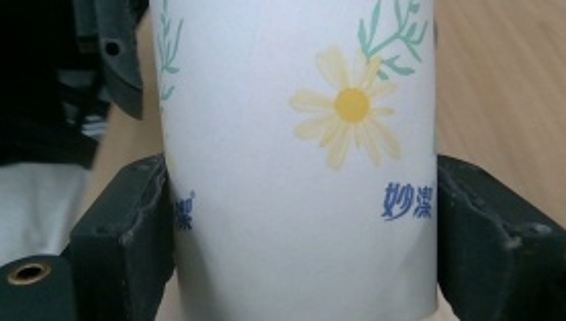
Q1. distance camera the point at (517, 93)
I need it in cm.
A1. Approximately 30.3 cm.

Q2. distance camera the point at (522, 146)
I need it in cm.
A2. Approximately 27.2 cm.

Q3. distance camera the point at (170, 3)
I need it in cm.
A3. Approximately 7.8 cm.

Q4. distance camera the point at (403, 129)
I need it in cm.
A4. Approximately 7.7 cm.

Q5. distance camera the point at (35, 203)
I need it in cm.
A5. Approximately 30.5 cm.

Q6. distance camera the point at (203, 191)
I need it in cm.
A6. Approximately 7.8 cm.

